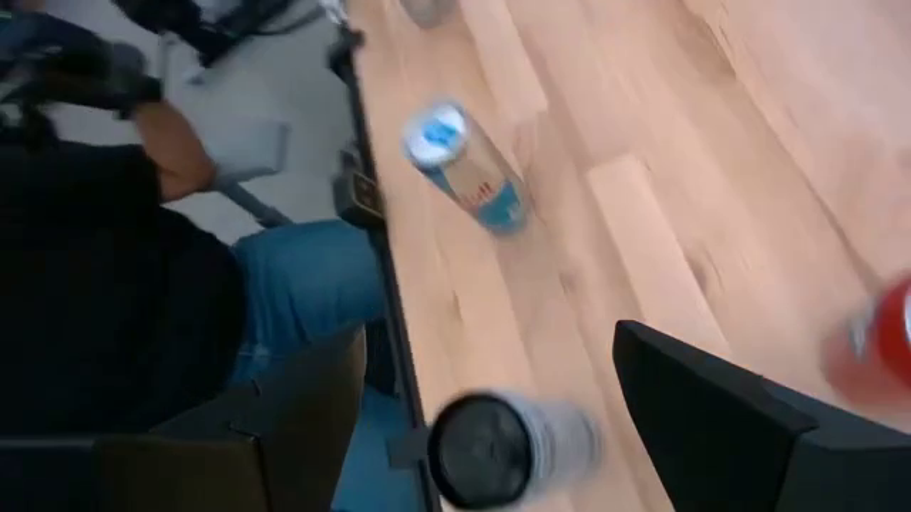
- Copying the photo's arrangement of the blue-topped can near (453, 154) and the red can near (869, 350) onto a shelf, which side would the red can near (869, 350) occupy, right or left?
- right
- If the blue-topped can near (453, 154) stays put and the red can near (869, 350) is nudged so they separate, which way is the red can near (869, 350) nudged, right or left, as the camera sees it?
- right
